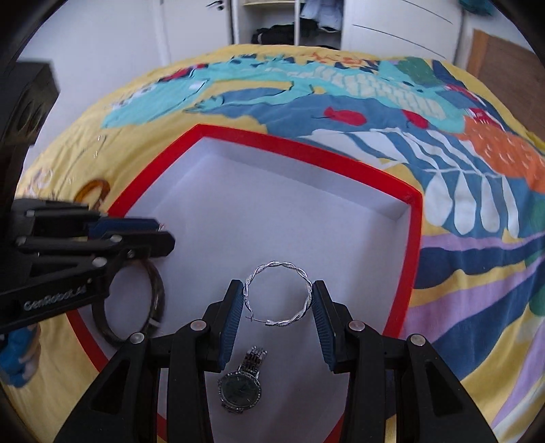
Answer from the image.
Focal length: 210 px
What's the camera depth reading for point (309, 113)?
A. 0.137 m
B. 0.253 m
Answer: B
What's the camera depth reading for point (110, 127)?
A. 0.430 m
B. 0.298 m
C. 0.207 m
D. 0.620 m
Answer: B
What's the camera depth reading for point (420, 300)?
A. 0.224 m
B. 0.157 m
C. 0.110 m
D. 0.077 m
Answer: C
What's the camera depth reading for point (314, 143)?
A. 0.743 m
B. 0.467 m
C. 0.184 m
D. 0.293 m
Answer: C
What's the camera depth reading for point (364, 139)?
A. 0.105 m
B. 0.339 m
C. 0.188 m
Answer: C
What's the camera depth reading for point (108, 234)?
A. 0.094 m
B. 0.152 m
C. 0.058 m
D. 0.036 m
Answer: A
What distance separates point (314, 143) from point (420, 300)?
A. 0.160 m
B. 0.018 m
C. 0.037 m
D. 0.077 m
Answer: A
